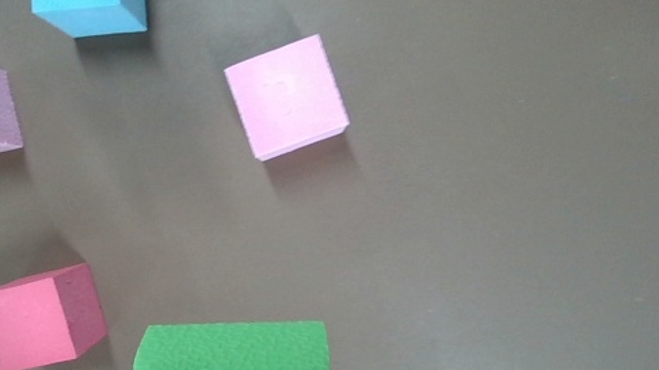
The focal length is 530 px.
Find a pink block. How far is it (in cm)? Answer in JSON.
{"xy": [284, 88], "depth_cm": 33.1}
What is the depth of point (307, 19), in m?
0.38
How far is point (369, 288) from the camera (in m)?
0.40
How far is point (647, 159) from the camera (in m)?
0.37
